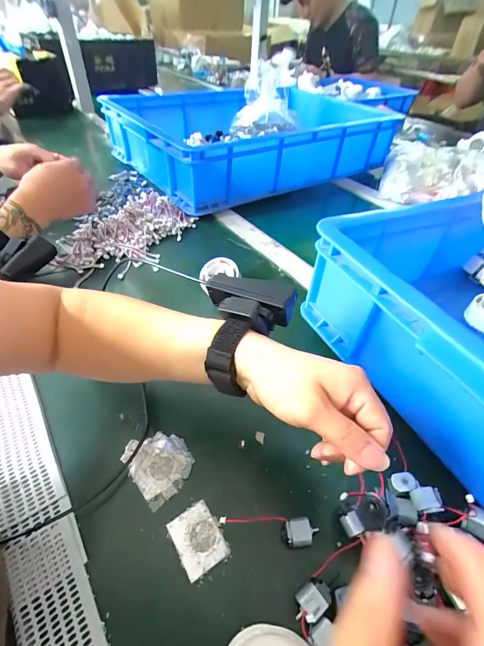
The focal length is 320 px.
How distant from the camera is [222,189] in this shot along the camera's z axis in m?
0.63

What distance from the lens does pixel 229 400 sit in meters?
0.38

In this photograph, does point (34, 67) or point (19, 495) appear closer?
point (19, 495)

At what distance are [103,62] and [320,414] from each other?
1.69 m

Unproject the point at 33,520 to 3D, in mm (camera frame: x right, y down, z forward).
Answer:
(-176, 166, 272)

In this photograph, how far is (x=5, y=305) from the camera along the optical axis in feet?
0.88

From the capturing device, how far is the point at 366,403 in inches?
8.10

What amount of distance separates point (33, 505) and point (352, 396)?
0.28 meters

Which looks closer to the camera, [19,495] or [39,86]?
[19,495]

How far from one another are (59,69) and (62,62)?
1.12 inches

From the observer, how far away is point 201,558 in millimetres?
256

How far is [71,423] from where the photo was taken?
508mm

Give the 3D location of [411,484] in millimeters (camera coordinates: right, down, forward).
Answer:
(144, 137, 272)

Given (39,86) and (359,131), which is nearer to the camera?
(359,131)

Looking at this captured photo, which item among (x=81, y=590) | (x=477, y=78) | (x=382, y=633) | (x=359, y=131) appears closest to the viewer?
(x=382, y=633)

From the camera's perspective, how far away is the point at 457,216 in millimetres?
400

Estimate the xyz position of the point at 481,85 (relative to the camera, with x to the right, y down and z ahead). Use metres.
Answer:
(0.753, -0.749, 1.014)

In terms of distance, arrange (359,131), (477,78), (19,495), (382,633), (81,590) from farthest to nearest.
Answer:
1. (477,78)
2. (359,131)
3. (19,495)
4. (81,590)
5. (382,633)

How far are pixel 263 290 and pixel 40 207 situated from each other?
1.663ft

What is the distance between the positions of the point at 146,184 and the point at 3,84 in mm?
541

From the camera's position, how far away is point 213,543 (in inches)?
10.37

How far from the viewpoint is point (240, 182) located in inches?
25.07

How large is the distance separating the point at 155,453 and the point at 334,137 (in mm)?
686
